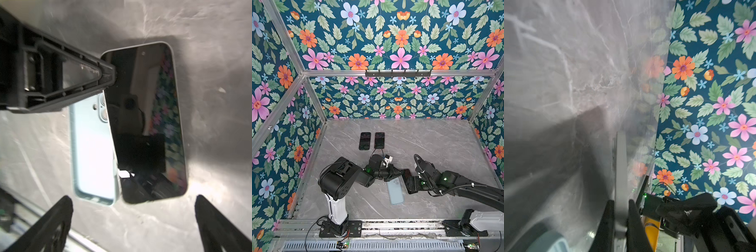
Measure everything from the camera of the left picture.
range to the phone @ [148, 122] from gripper tips - 7.2 cm.
